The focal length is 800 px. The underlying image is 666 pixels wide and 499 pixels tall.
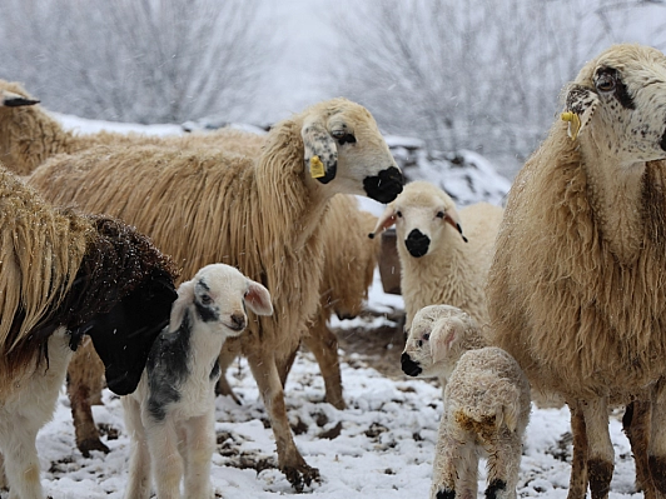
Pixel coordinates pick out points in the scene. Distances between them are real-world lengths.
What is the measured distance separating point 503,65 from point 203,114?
11.1 m

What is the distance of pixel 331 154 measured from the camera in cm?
493

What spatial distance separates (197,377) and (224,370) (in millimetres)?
2835

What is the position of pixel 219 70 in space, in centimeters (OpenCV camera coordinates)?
(-423, -669, 2967)

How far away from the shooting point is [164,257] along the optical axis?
4.12 meters

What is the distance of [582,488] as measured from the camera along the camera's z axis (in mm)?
4373

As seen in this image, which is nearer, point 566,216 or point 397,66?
point 566,216

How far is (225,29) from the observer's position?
98.0ft

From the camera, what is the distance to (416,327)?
4045mm

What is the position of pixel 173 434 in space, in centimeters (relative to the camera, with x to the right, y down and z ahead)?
(-78, 90, 387)

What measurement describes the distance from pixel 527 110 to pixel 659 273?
83.7ft

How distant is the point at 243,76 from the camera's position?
29960 mm

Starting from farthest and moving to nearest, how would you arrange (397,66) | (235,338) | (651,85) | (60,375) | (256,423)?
(397,66), (256,423), (235,338), (60,375), (651,85)

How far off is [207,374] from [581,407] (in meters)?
1.90

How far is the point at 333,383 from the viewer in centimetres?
709

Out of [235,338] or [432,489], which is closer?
[432,489]

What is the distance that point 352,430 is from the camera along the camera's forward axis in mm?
6393

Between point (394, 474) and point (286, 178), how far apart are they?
206 cm

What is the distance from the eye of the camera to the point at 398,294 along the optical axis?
1003 centimetres

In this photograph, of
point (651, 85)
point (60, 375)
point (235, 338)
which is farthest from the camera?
point (235, 338)

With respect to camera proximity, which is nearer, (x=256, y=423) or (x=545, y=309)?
(x=545, y=309)

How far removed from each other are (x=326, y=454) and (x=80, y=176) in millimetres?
2618

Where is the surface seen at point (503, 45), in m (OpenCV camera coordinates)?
(5.96, -7.12, 27.83)
